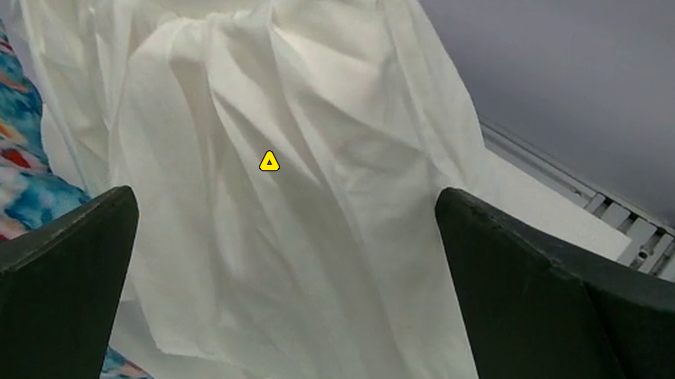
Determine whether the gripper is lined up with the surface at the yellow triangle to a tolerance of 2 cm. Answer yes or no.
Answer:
yes
